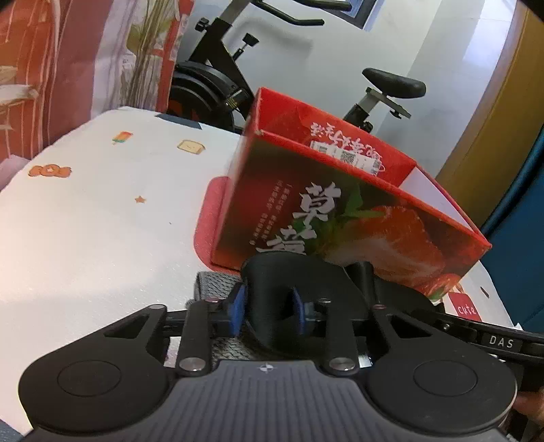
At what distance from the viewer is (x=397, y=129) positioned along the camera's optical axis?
97.6 centimetres

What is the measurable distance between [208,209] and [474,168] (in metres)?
0.798

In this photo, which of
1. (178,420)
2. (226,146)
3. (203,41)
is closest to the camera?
(178,420)

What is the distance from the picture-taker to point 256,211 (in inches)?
7.47

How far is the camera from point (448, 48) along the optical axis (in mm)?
637

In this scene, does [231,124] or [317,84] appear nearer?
[231,124]

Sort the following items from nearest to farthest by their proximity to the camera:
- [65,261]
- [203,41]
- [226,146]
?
1. [65,261]
2. [226,146]
3. [203,41]

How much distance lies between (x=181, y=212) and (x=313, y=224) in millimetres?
146

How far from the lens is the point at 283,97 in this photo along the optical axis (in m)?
0.333

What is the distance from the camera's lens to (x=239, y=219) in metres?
0.194

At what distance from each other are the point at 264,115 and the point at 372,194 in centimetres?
23.7

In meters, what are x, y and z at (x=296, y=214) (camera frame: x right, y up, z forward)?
(0.022, 0.012, 0.191)

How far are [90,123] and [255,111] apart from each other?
33.2cm

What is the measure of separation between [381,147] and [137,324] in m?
0.418

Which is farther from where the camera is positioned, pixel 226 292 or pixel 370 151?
pixel 370 151

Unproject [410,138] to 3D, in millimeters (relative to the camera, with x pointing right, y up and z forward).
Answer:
(585, 372, 875)

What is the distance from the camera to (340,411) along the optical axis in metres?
0.043

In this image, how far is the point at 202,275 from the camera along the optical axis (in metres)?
0.187

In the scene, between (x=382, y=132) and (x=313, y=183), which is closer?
(x=313, y=183)

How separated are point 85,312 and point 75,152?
24.4 cm

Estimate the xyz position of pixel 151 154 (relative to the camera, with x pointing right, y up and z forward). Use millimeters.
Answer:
(-167, 109, 330)

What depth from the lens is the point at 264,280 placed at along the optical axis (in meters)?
0.165

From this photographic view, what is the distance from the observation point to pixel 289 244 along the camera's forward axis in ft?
0.692
